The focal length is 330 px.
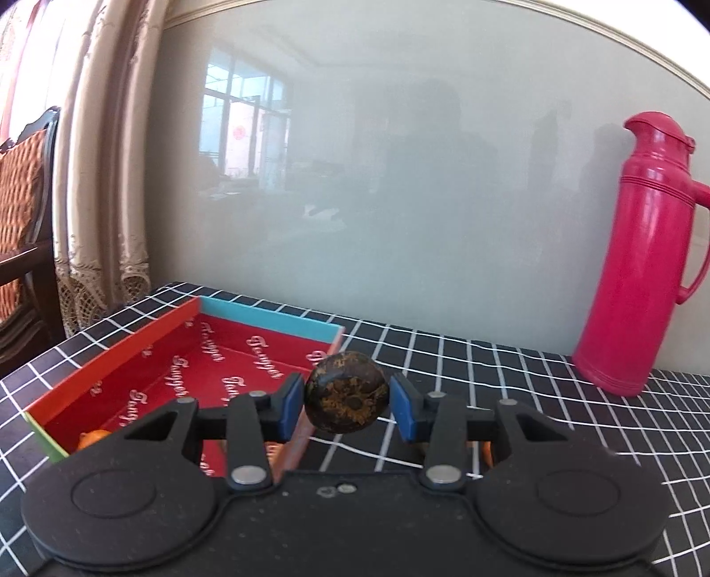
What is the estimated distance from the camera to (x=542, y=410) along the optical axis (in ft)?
1.024

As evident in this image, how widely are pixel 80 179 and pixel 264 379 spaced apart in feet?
1.667

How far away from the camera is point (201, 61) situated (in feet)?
1.519

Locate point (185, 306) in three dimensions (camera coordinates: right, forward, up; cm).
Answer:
(-17.7, 33.1, -0.5)

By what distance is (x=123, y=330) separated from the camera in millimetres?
369

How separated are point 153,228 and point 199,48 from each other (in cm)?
39.3

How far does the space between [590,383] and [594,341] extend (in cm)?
6.1

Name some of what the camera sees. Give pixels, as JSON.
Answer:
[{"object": "dark fruit", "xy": [347, 392]}]

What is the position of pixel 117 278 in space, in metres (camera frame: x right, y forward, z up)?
(-0.470, 0.554, 0.048)

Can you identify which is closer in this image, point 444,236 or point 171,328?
point 171,328

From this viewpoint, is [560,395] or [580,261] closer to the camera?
[560,395]

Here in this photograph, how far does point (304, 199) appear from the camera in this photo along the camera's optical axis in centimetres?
50.6

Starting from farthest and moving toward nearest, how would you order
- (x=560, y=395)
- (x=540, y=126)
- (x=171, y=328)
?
1. (x=540, y=126)
2. (x=560, y=395)
3. (x=171, y=328)

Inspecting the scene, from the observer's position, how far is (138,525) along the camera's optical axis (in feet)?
0.118

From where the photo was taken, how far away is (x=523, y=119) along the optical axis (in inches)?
14.98

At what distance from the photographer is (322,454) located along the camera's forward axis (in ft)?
0.803

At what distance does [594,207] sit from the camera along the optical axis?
0.387 m

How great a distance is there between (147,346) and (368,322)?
312 millimetres
